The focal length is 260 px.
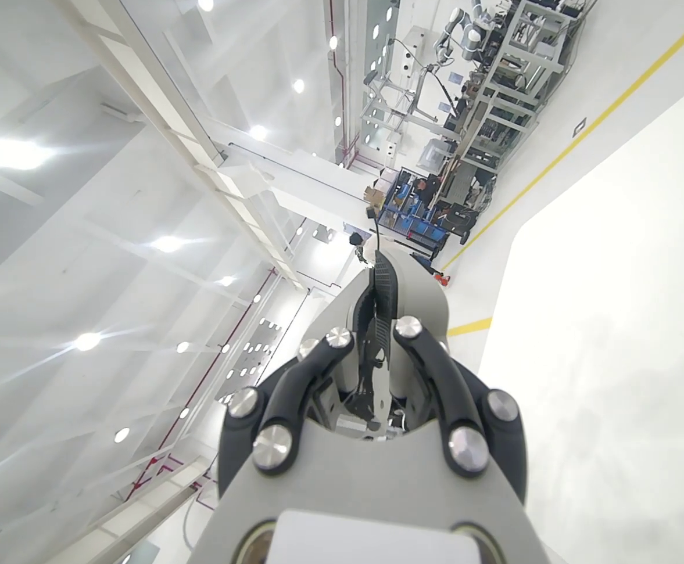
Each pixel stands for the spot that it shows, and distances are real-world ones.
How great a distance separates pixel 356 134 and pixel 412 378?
748.5 cm

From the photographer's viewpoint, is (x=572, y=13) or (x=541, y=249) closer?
(x=541, y=249)

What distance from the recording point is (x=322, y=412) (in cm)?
8.5

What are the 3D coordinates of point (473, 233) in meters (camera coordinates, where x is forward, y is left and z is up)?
(3.447, -1.900, 0.708)

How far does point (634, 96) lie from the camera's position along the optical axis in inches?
53.37

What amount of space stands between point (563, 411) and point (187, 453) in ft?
27.183

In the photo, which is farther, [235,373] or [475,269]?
[235,373]

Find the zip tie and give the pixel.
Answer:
(378, 241)

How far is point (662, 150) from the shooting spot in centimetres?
30.0

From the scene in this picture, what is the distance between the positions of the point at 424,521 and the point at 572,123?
10.503 ft

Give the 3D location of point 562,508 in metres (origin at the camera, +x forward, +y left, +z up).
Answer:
(0.265, -0.236, -0.241)

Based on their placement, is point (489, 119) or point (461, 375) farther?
point (489, 119)

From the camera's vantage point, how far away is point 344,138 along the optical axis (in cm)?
651.7

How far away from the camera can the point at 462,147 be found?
3.467 m

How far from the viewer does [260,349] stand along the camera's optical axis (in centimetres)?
709.8

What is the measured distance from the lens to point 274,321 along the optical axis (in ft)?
23.702

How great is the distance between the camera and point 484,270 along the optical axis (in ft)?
8.408

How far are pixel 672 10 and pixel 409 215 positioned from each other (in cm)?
349.5
